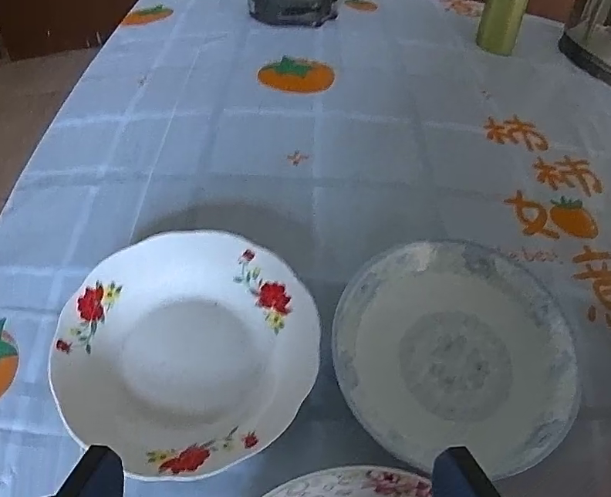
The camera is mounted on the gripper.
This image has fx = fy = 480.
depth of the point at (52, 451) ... 261 mm.
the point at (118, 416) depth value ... 270 mm.
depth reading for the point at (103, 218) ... 393 mm.
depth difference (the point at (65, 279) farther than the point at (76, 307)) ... 49 mm.
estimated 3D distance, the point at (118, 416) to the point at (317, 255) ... 190 mm.
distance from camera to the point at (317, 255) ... 370 mm.
